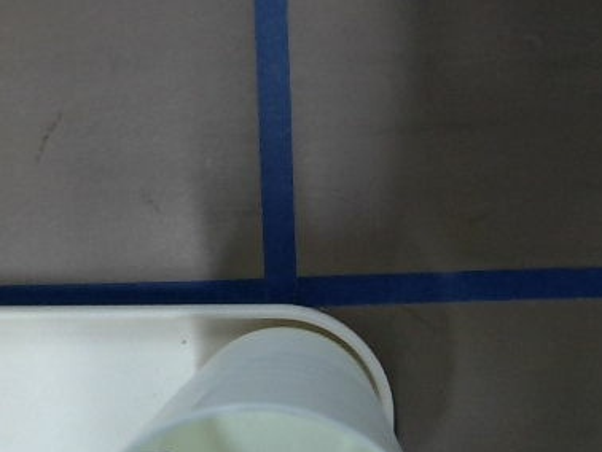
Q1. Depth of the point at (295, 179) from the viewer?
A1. roughly 0.224 m

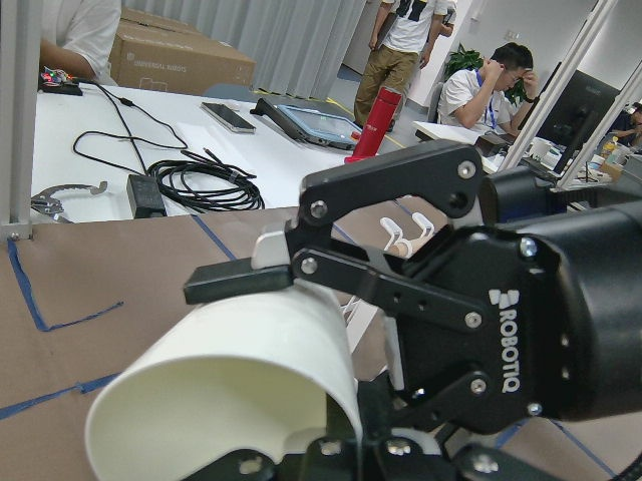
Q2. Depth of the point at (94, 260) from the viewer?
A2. roughly 0.527 m

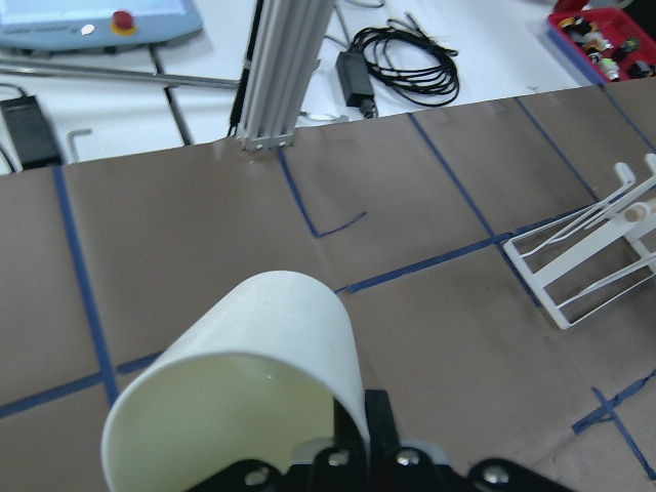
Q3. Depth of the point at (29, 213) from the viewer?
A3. roughly 0.475 m

